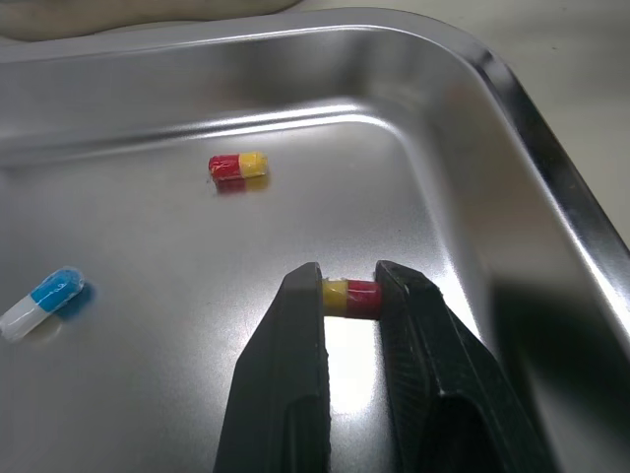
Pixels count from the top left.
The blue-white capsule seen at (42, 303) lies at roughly 10 centimeters from the camera.
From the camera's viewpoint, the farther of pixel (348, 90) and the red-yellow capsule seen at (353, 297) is pixel (348, 90).
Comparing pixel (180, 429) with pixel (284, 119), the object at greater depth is pixel (284, 119).
